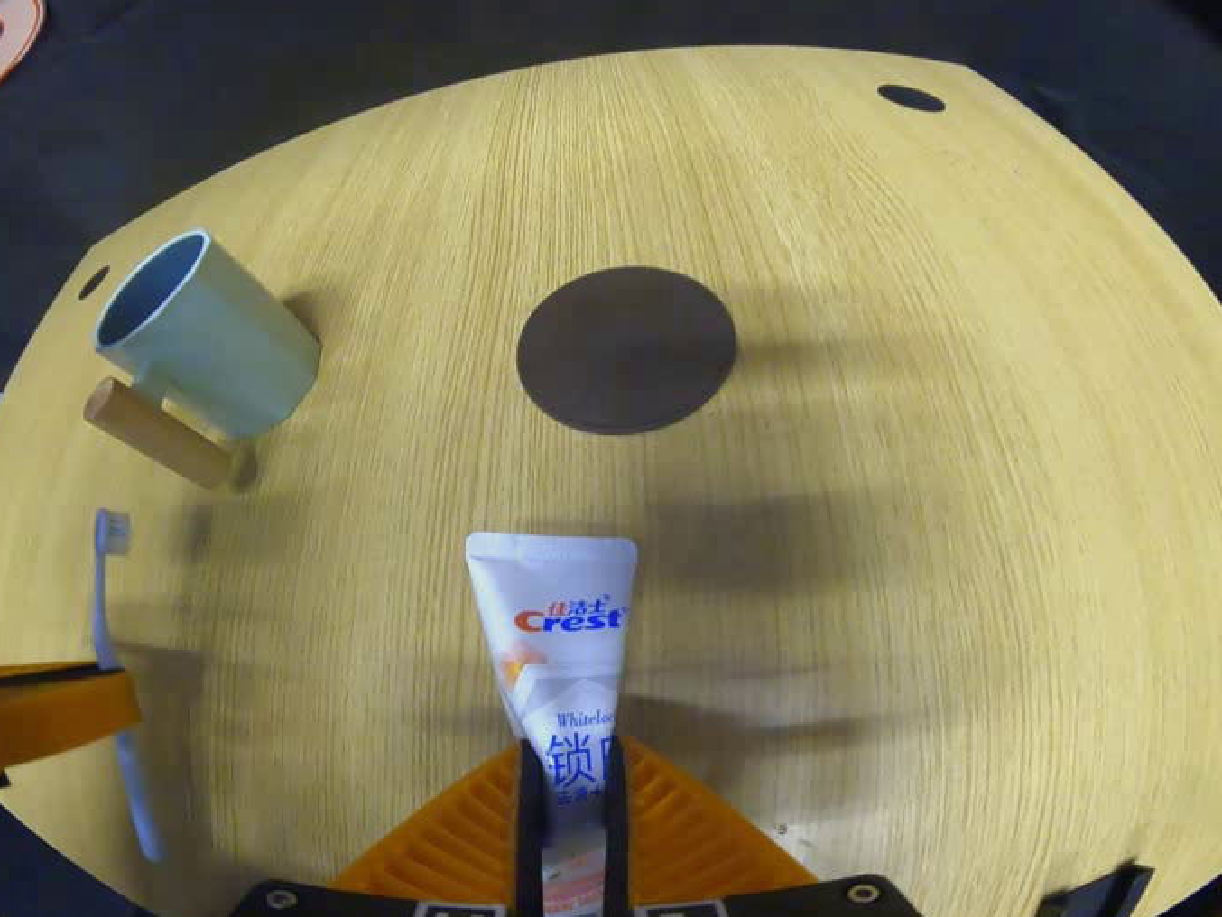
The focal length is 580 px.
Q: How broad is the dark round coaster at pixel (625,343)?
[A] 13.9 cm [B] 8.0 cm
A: [B] 8.0 cm
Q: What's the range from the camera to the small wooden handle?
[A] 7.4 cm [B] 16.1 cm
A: [B] 16.1 cm
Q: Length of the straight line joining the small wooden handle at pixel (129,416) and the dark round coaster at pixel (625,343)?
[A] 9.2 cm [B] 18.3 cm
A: [B] 18.3 cm
